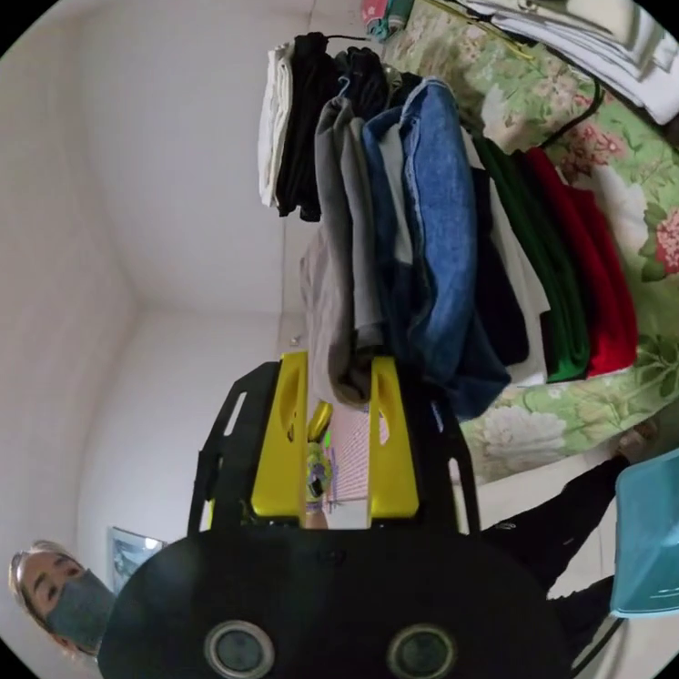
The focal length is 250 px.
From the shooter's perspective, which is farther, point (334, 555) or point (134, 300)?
point (134, 300)

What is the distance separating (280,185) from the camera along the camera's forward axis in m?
0.454

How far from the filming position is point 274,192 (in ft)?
1.532

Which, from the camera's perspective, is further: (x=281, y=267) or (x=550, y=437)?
(x=281, y=267)

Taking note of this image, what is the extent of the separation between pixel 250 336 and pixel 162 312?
3.759 feet

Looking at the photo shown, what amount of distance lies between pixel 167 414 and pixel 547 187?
2.545m

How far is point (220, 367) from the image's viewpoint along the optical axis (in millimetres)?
2227

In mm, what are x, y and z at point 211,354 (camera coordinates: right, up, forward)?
(-1225, -132, 2286)

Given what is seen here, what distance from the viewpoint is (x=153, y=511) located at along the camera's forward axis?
143.9cm

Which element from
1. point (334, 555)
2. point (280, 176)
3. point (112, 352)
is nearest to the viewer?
point (334, 555)

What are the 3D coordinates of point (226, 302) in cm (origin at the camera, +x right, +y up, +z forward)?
(-115.4, 38.4, 246.9)

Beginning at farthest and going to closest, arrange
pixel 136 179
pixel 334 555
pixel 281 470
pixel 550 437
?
pixel 136 179, pixel 550 437, pixel 281 470, pixel 334 555

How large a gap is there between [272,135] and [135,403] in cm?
251.9

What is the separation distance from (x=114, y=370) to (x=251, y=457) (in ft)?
9.928

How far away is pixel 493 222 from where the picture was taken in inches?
5.30

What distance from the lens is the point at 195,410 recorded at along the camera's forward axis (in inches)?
77.14

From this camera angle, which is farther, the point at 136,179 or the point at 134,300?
the point at 134,300

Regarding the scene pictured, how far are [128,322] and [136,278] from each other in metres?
0.521

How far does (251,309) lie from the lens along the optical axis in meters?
2.573

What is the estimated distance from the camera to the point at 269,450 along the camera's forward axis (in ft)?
0.232

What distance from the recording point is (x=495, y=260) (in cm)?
12.0

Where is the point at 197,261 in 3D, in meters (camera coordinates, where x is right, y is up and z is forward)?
(-1.233, 0.690, 2.007)

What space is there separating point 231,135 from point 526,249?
173.8 cm
